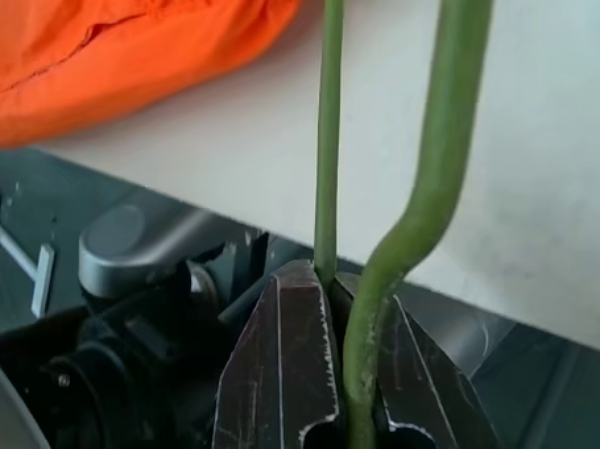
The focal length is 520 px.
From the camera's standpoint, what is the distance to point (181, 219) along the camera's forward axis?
1.461 ft

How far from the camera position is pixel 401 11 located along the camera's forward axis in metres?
0.17

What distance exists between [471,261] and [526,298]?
0.02 metres

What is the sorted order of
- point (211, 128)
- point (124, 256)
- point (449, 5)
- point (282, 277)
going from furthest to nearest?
point (124, 256) → point (211, 128) → point (282, 277) → point (449, 5)

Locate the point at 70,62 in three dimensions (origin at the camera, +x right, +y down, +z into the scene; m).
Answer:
(-0.102, -0.072, 0.231)

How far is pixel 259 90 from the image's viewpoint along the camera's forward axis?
0.21m

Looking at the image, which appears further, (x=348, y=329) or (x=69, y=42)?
(x=69, y=42)

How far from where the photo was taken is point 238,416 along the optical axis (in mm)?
60

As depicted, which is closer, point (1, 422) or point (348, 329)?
point (348, 329)

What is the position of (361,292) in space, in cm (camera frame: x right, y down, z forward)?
(0.7, 0.8, 6.1)

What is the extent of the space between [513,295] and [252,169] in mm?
113

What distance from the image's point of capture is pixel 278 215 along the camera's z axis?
21.5cm

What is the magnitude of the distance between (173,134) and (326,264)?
0.573 ft

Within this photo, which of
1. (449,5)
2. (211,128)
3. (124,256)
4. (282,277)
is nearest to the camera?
(449,5)

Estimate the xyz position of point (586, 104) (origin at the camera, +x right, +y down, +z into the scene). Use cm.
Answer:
(8.1, -3.4, 15.0)

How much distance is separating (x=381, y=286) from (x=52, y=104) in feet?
0.76

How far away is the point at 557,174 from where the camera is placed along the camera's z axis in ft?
0.51

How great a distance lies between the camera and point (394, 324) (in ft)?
0.23

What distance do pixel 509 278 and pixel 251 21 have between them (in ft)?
0.40

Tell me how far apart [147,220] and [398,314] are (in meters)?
0.40

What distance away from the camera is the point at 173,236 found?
0.44 m

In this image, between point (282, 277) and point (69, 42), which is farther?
point (69, 42)

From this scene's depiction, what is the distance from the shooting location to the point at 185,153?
24.2 centimetres
